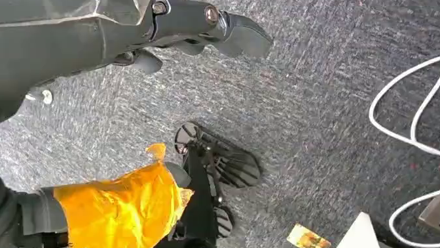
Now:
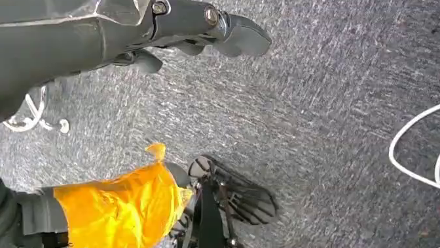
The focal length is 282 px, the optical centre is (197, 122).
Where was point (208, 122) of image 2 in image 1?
[194, 88]
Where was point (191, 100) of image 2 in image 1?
[177, 66]
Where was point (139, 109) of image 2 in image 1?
[124, 77]
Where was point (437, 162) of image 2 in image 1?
[413, 121]
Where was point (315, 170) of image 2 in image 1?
[299, 132]
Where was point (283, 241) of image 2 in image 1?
[268, 202]
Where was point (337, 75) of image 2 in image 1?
[322, 38]
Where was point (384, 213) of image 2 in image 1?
[362, 171]
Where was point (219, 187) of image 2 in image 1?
[206, 152]
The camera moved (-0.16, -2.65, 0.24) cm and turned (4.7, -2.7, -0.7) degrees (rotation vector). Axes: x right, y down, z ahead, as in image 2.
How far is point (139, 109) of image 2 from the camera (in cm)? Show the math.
Match in image 1: (124, 77)
Lens distortion: small
Without the rotation = (124, 77) rotated by (-4.7, 2.7, 0.7) degrees = (139, 100)
Parallax in y = 100 − 109 = -9 px, too small to triangulate
Depth ≈ 79.8 cm
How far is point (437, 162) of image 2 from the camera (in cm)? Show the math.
Match in image 1: (413, 121)
Lens distortion: too large to triangulate
Depth ≈ 49.7 cm
